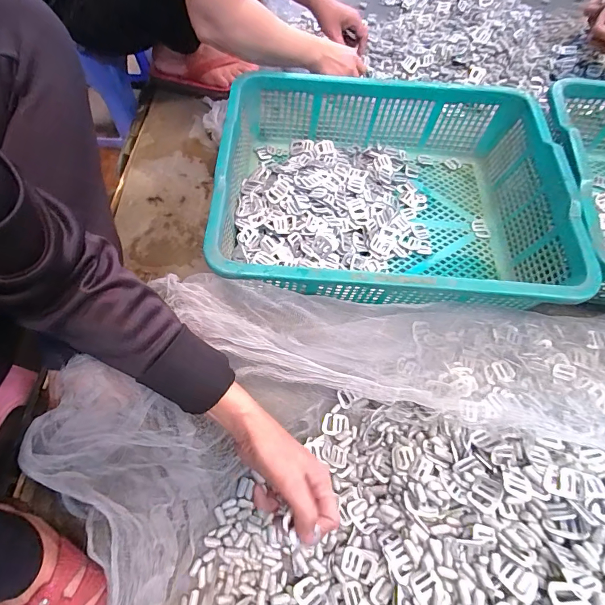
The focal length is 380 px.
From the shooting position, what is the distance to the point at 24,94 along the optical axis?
29.5cm

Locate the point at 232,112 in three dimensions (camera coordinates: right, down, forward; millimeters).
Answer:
(-102, -273, 533)

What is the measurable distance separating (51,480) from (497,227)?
712 millimetres

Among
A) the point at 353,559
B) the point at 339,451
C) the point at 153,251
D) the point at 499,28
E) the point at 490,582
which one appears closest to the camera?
the point at 490,582

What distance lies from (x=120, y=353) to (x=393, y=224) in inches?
18.23

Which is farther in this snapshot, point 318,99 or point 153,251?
point 318,99

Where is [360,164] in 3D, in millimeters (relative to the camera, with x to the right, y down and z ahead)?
(98, -241, 674)

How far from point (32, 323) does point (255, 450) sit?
0.731 ft

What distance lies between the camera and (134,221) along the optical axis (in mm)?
600

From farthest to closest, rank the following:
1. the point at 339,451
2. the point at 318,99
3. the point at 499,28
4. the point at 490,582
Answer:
the point at 499,28, the point at 318,99, the point at 339,451, the point at 490,582

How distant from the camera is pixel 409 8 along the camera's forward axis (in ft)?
3.216

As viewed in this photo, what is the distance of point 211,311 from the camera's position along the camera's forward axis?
1.378 feet

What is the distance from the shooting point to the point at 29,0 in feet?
0.965

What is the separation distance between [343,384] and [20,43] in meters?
0.429

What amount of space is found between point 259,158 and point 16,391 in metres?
0.532

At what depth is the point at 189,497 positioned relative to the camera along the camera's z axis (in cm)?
38.9

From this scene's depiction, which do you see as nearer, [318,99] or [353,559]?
[353,559]

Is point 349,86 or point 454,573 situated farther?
point 349,86

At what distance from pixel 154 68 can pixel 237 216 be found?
44.0cm

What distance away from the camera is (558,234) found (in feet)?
1.821

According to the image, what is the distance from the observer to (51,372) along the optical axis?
39.3 centimetres

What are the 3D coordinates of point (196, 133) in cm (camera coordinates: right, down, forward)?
(-20.1, -31.8, 69.3)

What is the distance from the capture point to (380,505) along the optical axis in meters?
0.424
